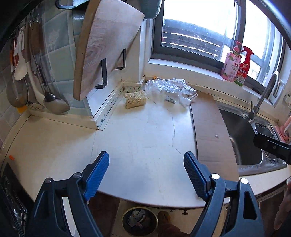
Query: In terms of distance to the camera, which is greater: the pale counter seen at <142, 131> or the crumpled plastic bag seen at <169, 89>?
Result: Checking the pale counter seen at <142, 131> against the crumpled plastic bag seen at <169, 89>, the farther from the camera turns out to be the crumpled plastic bag.
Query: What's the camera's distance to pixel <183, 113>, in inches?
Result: Along the camera's viewing axis, pixel <183, 113> is 17 inches out.
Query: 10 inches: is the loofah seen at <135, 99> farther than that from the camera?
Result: Yes.
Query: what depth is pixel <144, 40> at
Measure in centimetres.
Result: Pixel <144, 40> is at a depth of 42 centimetres.
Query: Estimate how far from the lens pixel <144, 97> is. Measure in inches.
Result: The distance between the lens and pixel <144, 97> is 17 inches.
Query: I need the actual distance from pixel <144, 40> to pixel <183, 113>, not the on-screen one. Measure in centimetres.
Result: The real-world distance between pixel <144, 40> and pixel <183, 113> is approximately 38 centimetres.
